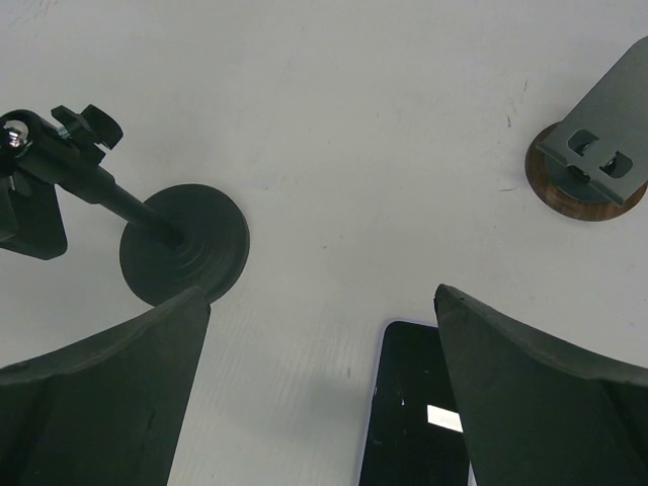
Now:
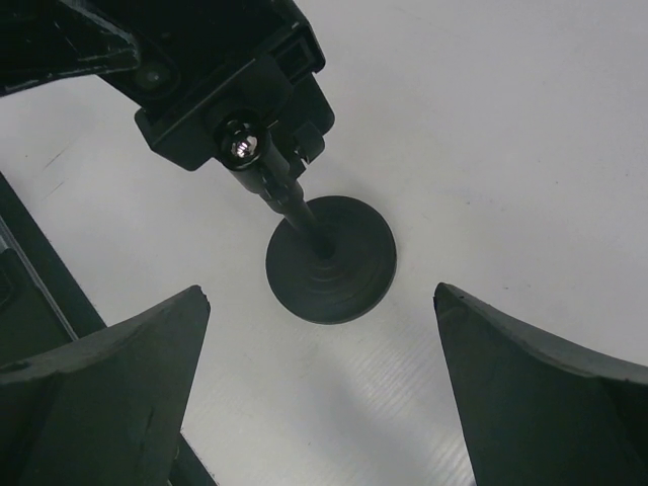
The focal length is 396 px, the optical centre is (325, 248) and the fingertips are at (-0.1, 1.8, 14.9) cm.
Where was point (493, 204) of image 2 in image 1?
[287, 179]
